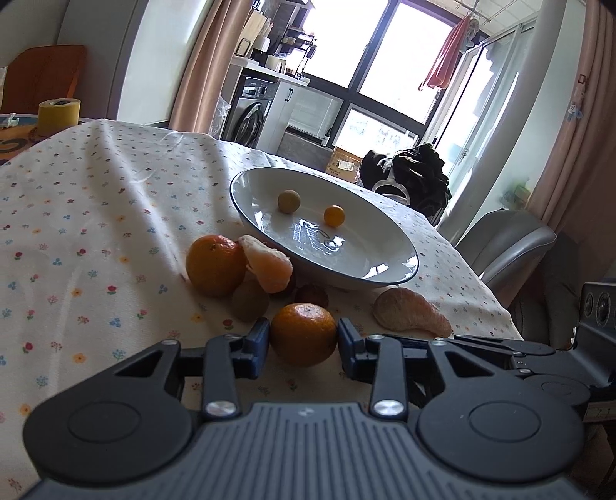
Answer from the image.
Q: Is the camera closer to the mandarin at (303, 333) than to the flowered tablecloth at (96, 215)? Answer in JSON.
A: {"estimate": true}
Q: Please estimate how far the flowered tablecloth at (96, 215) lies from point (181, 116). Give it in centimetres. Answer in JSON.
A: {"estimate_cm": 106.5}
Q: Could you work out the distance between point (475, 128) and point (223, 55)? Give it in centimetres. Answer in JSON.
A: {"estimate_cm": 137.8}
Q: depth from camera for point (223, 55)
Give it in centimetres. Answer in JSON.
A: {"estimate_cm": 99.1}
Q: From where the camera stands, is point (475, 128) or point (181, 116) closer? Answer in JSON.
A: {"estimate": "point (181, 116)"}
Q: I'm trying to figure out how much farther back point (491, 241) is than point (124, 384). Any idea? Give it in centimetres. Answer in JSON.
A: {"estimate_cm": 101.4}
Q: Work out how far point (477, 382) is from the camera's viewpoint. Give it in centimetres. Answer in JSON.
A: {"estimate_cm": 6.2}
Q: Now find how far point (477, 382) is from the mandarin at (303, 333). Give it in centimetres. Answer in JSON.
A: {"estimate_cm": 8.3}
